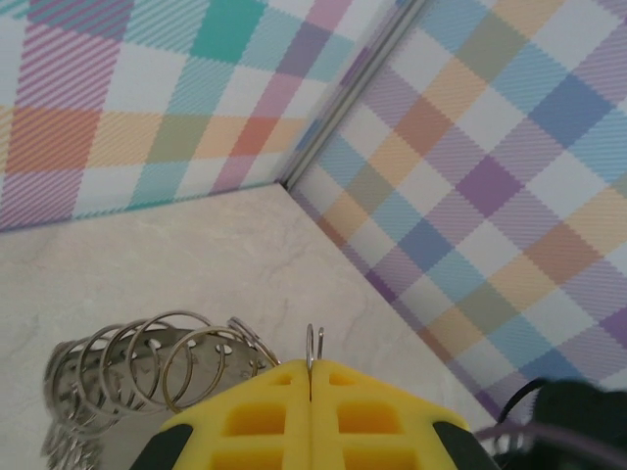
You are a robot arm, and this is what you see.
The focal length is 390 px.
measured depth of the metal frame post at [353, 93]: 80.8 cm
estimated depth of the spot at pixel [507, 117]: 69.0 cm
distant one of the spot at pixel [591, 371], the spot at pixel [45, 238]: the spot at pixel [591, 371]
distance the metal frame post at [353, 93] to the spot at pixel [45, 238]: 61.7 cm
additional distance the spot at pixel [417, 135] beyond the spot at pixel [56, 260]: 31.4 cm
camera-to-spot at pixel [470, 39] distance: 69.3 cm
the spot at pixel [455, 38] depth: 70.7 cm
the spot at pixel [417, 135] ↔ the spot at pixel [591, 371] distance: 55.3 cm
